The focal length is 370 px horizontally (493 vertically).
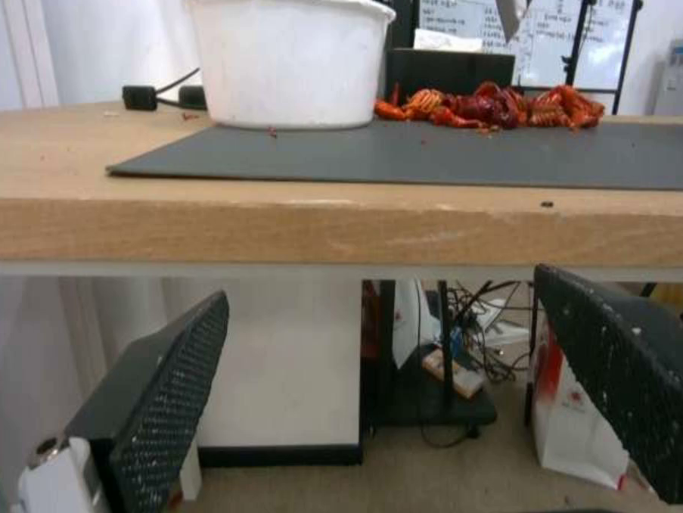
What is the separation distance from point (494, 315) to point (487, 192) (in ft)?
5.11

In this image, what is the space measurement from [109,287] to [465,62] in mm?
849

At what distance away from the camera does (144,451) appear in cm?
7.2

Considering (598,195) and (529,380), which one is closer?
(598,195)

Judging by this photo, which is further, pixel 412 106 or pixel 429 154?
pixel 412 106

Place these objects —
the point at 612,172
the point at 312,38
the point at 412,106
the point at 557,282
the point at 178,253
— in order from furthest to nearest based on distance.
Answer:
the point at 412,106
the point at 312,38
the point at 612,172
the point at 178,253
the point at 557,282

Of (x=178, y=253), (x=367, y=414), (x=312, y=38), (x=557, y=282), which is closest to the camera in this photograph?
(x=557, y=282)

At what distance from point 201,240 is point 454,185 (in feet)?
0.43

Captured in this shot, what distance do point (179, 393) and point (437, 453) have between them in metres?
1.14

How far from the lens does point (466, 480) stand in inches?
40.04

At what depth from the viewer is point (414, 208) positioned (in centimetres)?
16.6

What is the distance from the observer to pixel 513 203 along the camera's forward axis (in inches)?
6.84

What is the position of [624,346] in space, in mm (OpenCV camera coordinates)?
(64, 15, 81)

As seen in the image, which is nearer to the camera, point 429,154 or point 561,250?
point 561,250

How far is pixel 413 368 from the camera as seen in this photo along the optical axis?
127.2 centimetres

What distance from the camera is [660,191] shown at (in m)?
0.20

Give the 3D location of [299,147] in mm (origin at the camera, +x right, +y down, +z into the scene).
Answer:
(-32, -62, 280)

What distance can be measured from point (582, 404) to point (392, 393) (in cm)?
53.0

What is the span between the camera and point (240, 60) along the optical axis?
0.34 metres

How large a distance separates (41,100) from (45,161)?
583 millimetres

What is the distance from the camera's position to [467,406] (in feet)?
3.74

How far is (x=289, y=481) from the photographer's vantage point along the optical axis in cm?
101.3

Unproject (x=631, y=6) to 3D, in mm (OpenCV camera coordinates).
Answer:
(1887, -1219, 2320)
